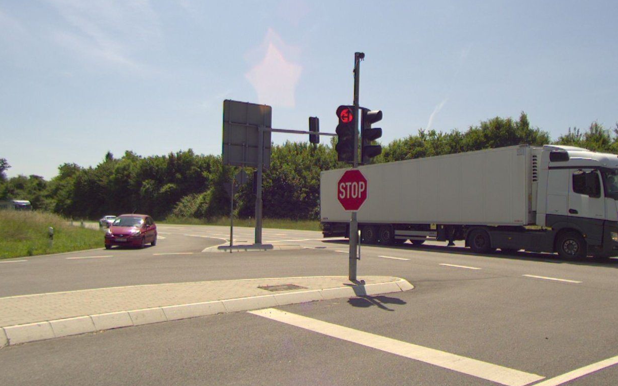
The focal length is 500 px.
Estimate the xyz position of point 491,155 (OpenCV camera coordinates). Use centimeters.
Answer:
(710, -142, 1958)

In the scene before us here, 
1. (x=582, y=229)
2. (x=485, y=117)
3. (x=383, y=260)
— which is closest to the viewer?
(x=383, y=260)

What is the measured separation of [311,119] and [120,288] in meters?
19.2

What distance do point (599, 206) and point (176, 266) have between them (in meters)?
13.5

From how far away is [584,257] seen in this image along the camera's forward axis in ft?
55.1

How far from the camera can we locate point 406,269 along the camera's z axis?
43.0ft

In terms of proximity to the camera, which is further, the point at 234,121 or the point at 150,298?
the point at 234,121

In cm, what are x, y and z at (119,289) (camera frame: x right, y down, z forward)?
(-319, 156, 827)

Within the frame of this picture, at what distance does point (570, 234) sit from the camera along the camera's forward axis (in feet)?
56.0

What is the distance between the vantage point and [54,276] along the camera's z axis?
10972mm

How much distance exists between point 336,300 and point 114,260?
8630 millimetres

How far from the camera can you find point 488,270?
13126mm

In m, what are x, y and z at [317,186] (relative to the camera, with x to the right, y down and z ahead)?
(0.53, -0.38, 29.75)

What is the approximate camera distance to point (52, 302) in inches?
279

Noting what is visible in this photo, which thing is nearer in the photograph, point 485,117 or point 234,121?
point 234,121

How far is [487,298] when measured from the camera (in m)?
8.99

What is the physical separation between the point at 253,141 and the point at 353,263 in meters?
11.8

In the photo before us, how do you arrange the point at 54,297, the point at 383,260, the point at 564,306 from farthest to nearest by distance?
the point at 383,260 → the point at 564,306 → the point at 54,297

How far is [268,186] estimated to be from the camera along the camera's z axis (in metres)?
62.1

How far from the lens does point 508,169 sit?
19.0 m

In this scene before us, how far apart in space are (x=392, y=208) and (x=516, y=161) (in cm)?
691

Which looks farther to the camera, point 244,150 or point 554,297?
point 244,150

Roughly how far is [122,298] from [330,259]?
8.63 metres
